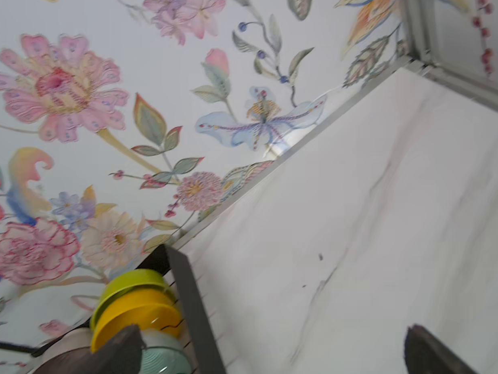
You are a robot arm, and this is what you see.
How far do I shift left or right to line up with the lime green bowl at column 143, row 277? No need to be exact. Around 18 centimetres left.
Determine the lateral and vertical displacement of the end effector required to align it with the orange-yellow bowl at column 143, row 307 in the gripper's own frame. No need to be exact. Go 16 centimetres left and 20 centimetres down.
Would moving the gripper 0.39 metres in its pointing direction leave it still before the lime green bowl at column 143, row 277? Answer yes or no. No
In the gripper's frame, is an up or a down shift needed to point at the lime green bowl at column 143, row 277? The gripper should go down.
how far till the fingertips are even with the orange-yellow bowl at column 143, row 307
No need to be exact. Looks like 19 centimetres.
